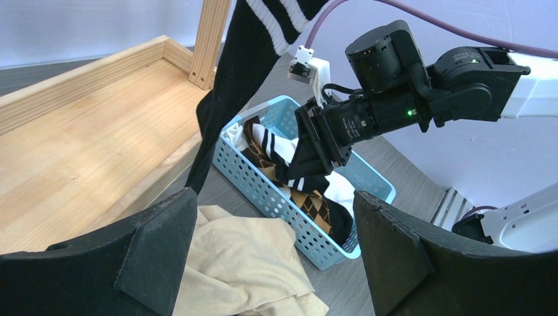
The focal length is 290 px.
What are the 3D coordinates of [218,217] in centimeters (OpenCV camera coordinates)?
(-8.5, 8.1, 40.1)

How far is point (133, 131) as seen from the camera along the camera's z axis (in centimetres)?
48.4

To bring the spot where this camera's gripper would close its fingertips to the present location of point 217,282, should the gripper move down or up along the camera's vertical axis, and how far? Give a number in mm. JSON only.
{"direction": "down", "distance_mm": 123}

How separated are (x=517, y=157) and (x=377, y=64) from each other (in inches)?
22.89

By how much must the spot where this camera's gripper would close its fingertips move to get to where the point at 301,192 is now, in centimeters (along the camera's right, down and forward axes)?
(4.3, 4.1, 36.3)

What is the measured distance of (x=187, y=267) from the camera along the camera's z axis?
32.3cm

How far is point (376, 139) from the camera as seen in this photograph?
0.779 metres

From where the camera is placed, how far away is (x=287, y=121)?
61.4 cm

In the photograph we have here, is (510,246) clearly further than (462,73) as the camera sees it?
Yes

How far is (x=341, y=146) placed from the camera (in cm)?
38.1

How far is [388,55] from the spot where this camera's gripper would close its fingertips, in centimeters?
22.6

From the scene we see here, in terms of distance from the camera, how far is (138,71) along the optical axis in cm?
58.0

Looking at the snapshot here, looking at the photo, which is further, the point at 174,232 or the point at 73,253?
the point at 174,232

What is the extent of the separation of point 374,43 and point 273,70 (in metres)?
0.536

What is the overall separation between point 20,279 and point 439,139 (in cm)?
84.1

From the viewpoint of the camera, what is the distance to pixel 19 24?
464 mm

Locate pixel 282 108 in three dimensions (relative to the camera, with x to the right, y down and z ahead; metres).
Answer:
(0.008, -0.108, 0.604)

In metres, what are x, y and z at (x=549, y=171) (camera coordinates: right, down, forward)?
(0.604, 0.026, 0.627)

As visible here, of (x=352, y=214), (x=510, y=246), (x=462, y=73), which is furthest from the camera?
(x=352, y=214)

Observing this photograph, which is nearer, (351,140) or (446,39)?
(351,140)

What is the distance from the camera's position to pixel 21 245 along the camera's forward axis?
32.6cm

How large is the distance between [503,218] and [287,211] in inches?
13.08

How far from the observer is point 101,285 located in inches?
2.70

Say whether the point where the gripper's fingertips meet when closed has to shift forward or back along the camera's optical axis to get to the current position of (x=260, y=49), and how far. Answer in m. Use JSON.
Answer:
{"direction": "forward", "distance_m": 0.020}

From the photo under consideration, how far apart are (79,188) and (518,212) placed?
63.3 cm

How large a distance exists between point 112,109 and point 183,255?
46.3 cm

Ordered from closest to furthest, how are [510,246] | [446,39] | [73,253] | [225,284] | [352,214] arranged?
[73,253] < [225,284] < [510,246] < [352,214] < [446,39]
